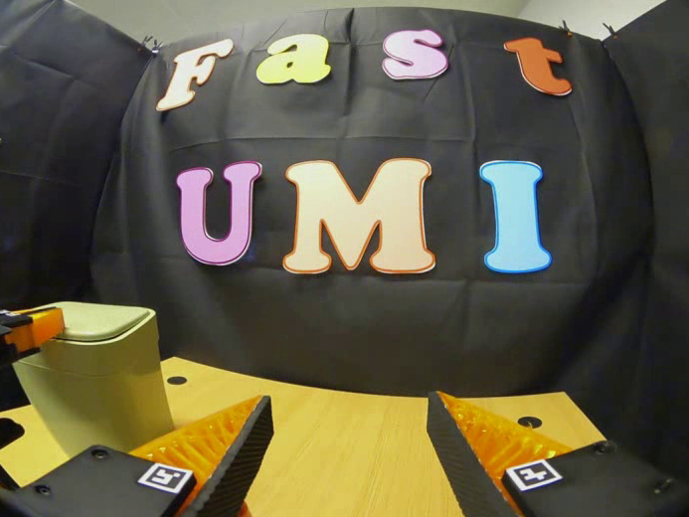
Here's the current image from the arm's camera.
Out of the light wooden desk at x=331, y=456 and the bin at x=98, y=376, closest to the camera is the bin.
